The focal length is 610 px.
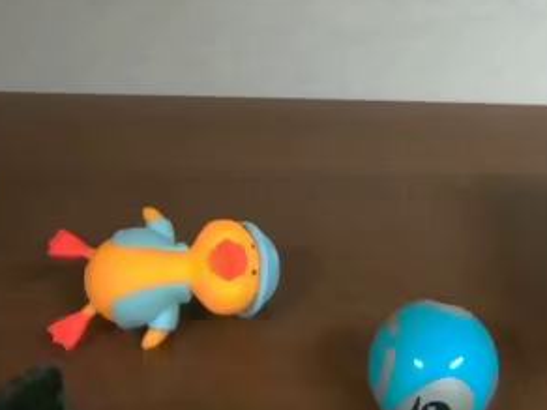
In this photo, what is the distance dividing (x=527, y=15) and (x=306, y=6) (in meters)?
0.212

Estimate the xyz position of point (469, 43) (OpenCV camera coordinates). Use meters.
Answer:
(0.191, -0.158, 0.568)

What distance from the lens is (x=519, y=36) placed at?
21.94 inches

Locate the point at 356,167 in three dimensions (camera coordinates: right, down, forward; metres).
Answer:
(0.070, -0.031, 0.498)

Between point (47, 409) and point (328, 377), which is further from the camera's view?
point (328, 377)

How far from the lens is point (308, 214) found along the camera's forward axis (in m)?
0.443

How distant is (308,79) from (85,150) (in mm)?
220

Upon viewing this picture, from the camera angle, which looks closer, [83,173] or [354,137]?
[83,173]

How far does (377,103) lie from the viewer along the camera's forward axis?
0.605m

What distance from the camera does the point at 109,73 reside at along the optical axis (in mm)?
639

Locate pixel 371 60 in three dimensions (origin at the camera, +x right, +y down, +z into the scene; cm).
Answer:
(9.8, -14.3, 59.2)

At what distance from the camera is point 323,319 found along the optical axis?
35.1 cm

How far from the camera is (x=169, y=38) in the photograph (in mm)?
608

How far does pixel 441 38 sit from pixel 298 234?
27.6cm

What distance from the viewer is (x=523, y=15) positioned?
21.48 inches

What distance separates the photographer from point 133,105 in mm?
624

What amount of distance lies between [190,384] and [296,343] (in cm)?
5.9

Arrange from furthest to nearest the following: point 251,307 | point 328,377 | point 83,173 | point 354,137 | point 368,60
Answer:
1. point 368,60
2. point 354,137
3. point 83,173
4. point 251,307
5. point 328,377

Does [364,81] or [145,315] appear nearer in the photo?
[145,315]

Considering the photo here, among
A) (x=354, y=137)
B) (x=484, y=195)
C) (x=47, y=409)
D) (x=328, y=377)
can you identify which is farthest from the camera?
(x=354, y=137)

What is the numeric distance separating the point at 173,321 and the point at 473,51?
402 mm

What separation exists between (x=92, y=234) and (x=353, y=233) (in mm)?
177

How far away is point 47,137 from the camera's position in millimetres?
568
